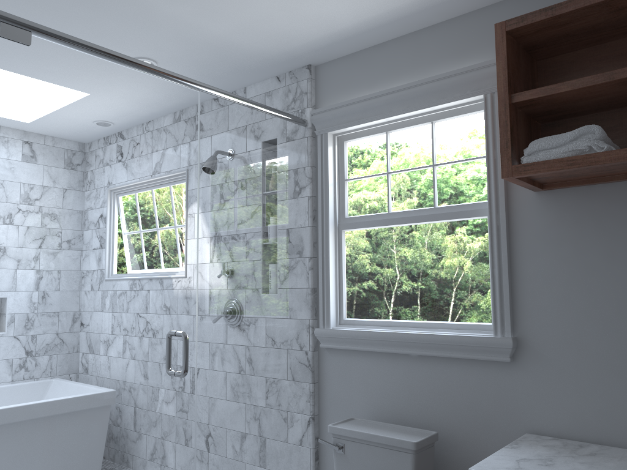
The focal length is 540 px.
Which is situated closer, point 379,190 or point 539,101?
point 539,101

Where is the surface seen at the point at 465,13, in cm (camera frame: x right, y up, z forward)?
(68, 99, 242)

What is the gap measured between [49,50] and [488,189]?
203 inches

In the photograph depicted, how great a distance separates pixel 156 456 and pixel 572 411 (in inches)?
152

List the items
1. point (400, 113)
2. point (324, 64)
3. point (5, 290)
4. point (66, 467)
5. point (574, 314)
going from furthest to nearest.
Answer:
point (5, 290), point (66, 467), point (324, 64), point (400, 113), point (574, 314)

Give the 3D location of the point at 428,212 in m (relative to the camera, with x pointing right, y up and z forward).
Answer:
(0.54, 0.11, 2.55)

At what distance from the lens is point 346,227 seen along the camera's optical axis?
281 centimetres

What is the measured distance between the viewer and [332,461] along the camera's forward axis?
271cm

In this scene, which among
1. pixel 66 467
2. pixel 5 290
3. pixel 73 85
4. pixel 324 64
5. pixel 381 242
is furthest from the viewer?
pixel 381 242

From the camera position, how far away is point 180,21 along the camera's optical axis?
2.47m

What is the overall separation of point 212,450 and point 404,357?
2.92 metres

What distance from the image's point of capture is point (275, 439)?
16.2 ft

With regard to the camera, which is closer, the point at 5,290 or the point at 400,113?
the point at 400,113

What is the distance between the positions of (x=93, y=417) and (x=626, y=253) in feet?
14.2

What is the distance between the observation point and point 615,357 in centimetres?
195

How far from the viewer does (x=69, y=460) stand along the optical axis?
4.41m

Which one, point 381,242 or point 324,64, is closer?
point 324,64

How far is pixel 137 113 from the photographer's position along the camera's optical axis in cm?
653

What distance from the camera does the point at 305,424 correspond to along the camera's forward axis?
17.0 ft

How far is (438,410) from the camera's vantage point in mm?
2372

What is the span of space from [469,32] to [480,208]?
79cm

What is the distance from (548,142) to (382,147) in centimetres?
1451

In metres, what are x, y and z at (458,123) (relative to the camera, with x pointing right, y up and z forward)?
(4.14, 3.18, 15.52)
